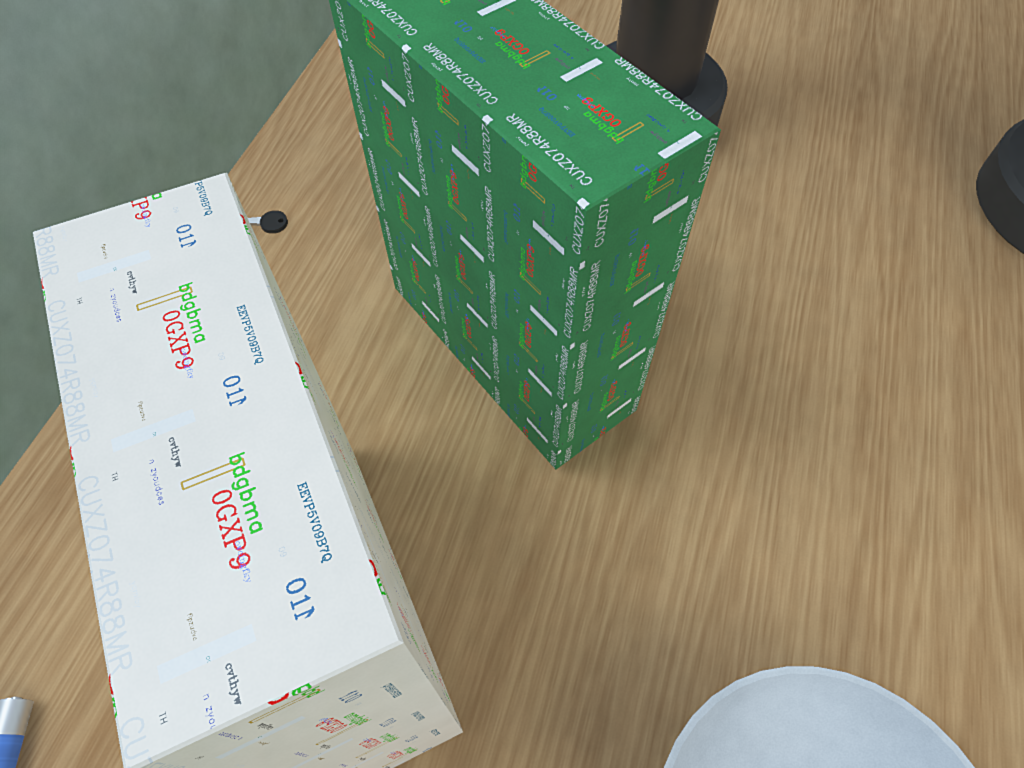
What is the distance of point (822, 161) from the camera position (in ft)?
1.728

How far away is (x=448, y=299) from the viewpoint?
39.0 centimetres

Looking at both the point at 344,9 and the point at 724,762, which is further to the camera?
the point at 724,762

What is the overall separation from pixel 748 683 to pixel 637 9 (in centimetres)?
39.9

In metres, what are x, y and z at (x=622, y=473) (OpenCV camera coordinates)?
(0.062, 0.050, 0.401)

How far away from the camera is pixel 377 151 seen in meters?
0.354

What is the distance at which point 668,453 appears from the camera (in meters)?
0.407

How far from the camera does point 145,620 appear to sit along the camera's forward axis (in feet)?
0.519

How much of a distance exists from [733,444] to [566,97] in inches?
9.15

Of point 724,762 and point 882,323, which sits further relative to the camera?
point 882,323

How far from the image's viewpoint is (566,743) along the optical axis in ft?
1.088

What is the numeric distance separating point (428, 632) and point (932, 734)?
22.6 centimetres

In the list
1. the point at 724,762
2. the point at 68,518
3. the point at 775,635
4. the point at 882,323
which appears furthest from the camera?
the point at 882,323

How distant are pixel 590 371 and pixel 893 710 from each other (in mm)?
195

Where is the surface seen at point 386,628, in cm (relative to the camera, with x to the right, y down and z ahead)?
(-2.7, 5.4, 15.7)

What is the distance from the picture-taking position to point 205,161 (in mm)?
936

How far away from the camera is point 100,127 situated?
2.487ft

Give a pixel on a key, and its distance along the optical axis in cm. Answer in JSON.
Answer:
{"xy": [270, 221], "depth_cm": 49.4}
